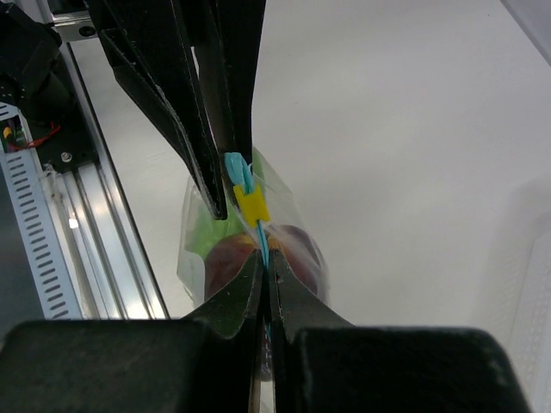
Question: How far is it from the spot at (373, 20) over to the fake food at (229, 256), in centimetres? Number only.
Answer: 55.2

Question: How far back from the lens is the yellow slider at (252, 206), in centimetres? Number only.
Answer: 12.2

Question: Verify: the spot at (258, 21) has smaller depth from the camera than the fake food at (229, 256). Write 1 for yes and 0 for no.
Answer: 1

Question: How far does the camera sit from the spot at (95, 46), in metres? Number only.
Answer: 0.508

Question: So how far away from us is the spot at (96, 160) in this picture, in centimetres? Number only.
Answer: 45.9

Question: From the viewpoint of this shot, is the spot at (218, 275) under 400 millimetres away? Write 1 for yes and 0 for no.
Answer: 1

